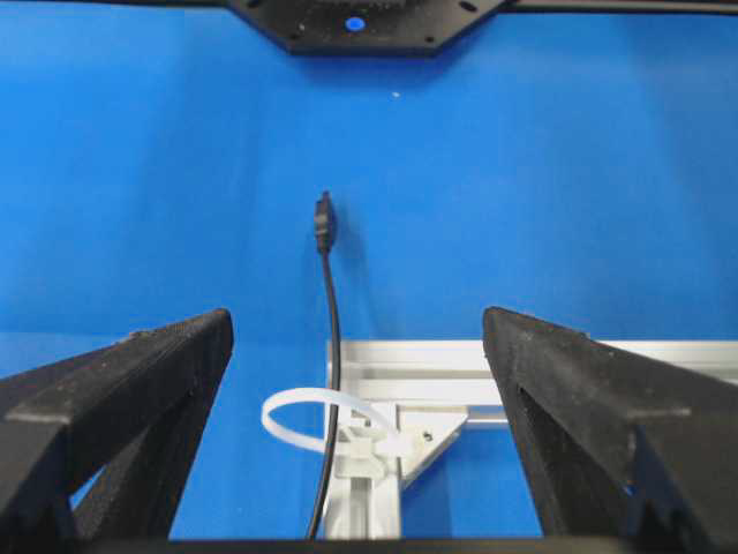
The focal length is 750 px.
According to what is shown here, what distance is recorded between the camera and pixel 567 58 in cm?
45.6

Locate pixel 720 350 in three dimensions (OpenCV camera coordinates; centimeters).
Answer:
(14.8, 2.6, 31.2)

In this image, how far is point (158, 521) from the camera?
0.119 meters

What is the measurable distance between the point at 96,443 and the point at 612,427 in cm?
6.4

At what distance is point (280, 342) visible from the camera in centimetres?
34.5

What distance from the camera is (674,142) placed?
41.9 cm

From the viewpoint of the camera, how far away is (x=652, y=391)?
99mm

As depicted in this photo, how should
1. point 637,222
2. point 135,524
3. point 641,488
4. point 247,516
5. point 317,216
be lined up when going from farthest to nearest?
point 637,222
point 317,216
point 247,516
point 135,524
point 641,488

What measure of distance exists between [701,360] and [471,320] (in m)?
0.100

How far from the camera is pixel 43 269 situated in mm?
363

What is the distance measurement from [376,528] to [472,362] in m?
0.078

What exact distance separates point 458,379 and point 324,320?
76mm

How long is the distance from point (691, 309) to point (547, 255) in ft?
0.237

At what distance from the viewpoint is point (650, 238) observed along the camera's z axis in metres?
0.382

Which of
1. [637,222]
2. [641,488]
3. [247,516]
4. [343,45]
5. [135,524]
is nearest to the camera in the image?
[641,488]

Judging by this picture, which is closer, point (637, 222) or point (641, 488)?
point (641, 488)

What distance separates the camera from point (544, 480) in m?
0.122

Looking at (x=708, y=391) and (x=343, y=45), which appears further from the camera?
(x=343, y=45)

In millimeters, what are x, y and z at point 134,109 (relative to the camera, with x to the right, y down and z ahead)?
(-130, -101, 424)

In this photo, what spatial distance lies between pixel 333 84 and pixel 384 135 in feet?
0.163

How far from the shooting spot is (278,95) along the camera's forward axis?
433 millimetres

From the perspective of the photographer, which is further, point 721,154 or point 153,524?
point 721,154

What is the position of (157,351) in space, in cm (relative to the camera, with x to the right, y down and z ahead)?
(-3.3, 1.0, 12.0)
